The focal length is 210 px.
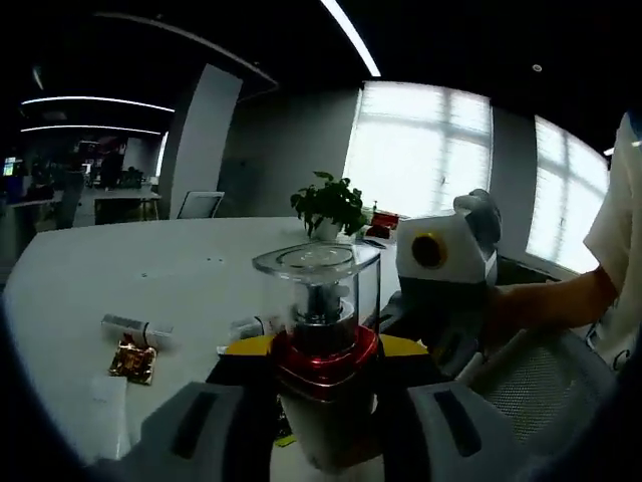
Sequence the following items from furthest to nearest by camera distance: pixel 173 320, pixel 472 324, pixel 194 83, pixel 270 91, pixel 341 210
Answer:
pixel 270 91
pixel 194 83
pixel 341 210
pixel 173 320
pixel 472 324

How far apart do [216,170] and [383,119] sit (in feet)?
7.60

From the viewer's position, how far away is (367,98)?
227.1 cm

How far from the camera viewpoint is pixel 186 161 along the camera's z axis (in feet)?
6.86

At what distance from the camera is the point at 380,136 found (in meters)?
2.27

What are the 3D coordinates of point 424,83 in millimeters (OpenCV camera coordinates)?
(1238, -1953, 1899)

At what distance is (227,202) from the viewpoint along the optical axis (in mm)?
3298

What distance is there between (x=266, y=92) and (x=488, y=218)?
3.89m

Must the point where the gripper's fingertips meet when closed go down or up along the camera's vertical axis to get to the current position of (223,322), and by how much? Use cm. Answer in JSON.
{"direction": "down", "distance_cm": 8.2}

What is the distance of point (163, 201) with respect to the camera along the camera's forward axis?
213.1cm

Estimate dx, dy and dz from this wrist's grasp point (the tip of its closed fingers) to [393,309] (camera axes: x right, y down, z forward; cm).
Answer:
(5.8, 0.6, 3.6)

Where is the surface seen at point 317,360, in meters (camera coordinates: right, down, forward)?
(-0.004, 0.052, 0.081)

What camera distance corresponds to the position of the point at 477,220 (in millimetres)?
119

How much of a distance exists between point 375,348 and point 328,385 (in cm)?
3.0

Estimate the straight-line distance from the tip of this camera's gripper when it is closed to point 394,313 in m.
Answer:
0.07

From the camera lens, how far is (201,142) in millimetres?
2183

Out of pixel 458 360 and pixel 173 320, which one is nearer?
pixel 458 360

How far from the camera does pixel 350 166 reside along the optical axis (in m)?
2.47

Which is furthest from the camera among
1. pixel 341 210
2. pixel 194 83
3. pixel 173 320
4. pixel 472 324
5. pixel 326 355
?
pixel 194 83

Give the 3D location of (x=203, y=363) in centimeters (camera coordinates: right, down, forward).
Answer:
(-15.5, 15.5, 20.3)

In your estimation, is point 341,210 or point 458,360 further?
point 341,210

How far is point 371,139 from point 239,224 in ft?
6.53

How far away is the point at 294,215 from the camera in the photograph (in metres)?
2.82

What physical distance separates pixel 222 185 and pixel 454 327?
3.87 meters

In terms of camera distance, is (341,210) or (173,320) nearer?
(173,320)

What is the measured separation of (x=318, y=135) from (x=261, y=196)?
1.21 meters

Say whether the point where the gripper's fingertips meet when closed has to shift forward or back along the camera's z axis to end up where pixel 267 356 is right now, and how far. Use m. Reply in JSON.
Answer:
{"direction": "back", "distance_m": 0.041}
